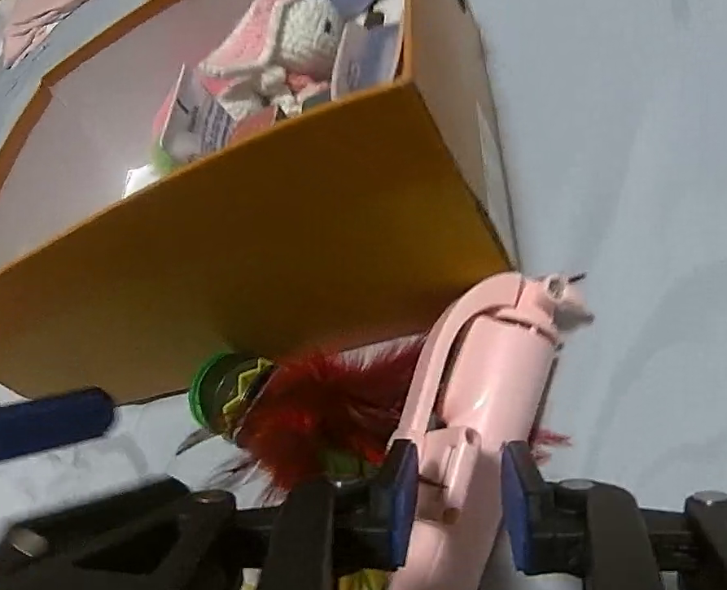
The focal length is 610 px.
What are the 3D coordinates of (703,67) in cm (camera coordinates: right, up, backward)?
(17.2, 12.2, -26.7)

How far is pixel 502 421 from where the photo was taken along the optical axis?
0.584 feet

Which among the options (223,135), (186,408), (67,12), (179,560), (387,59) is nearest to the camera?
(179,560)

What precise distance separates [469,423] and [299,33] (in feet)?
0.72

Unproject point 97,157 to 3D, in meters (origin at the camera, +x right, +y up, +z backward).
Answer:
(-0.211, 0.106, -0.439)

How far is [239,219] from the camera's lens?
0.654 feet

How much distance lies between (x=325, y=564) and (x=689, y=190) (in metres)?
0.23

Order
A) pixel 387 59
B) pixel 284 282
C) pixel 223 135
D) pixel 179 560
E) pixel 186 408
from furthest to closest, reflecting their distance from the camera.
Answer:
pixel 186 408
pixel 223 135
pixel 284 282
pixel 387 59
pixel 179 560

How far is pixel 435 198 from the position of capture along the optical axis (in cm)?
19.0

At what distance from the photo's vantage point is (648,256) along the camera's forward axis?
0.23 m

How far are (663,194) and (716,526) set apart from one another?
0.657ft

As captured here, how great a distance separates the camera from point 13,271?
223mm

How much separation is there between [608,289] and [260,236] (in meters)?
0.14

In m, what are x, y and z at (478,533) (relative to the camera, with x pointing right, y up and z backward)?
(0.030, -0.066, -0.159)

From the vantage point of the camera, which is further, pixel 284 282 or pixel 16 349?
pixel 16 349

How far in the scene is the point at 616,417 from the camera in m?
0.20

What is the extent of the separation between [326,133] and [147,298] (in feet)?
0.37

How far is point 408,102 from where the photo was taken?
0.528 feet

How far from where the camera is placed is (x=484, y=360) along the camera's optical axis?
19.5 cm

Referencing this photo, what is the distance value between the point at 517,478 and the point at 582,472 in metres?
0.10

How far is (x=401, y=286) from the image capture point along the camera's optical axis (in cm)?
22.5

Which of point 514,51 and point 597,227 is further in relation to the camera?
point 514,51

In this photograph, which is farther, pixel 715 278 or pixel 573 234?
pixel 573 234
